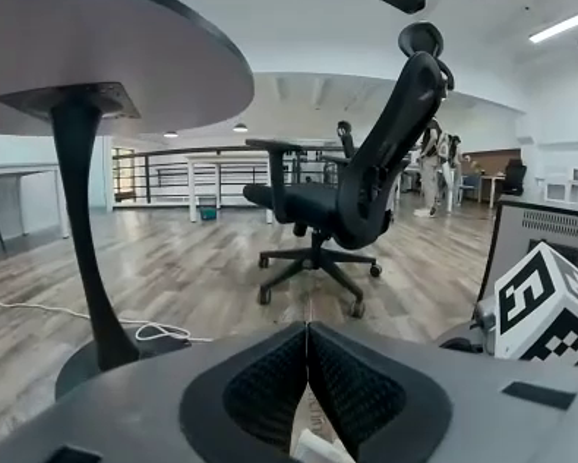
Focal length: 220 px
point (488, 339) camera depth ... 150 millimeters
nearer of the office chair located at (341, 207) and point (401, 78) ... point (401, 78)
point (466, 69) distance from viewpoint ... 2539 millimeters
